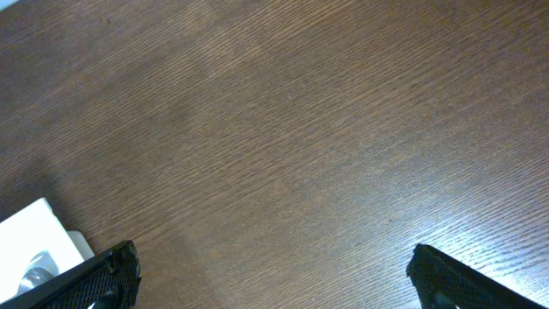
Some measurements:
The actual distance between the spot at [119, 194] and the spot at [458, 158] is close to 297 mm.
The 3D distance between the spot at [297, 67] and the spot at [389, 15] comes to 91 mm.
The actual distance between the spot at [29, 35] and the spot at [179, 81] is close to 143 mm.
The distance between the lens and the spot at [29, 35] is 252 mm.
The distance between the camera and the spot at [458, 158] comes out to 242 mm.
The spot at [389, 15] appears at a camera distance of 242 mm.
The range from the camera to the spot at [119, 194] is 251 mm.
